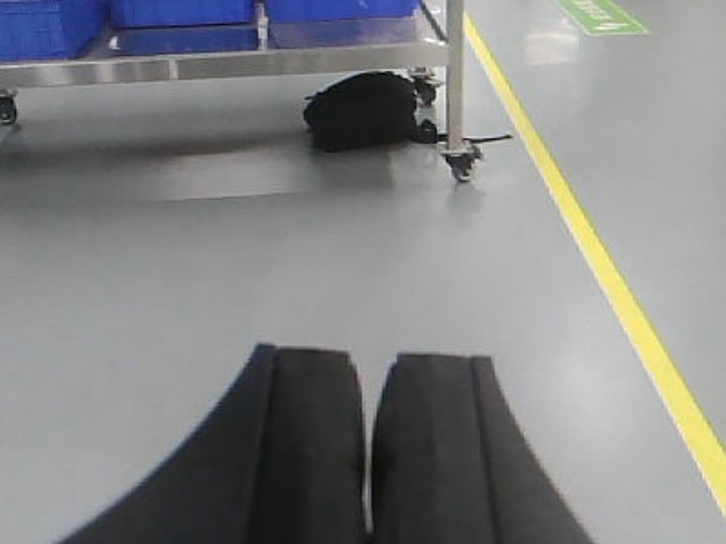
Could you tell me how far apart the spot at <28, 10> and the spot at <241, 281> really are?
87cm.
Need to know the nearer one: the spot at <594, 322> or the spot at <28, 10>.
The spot at <594, 322>.
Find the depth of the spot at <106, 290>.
196cm.
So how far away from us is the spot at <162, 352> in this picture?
175cm.
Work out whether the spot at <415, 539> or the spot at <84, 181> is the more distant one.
The spot at <84, 181>.
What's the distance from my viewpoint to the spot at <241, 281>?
198cm.
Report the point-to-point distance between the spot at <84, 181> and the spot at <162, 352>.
90cm.
